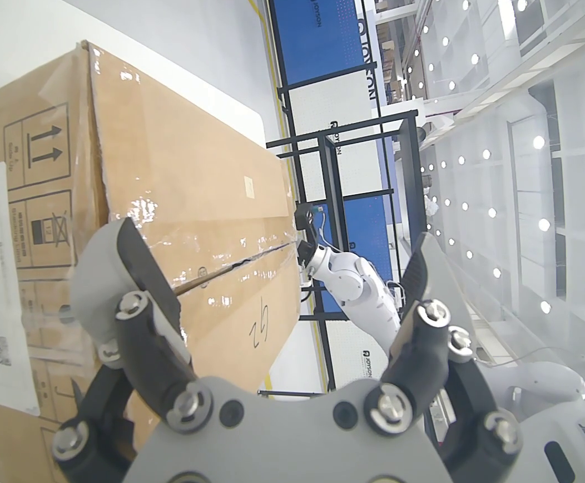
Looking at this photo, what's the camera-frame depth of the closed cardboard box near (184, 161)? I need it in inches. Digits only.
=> 6.3
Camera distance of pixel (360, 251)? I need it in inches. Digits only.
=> 128.1
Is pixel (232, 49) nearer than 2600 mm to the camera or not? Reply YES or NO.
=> YES
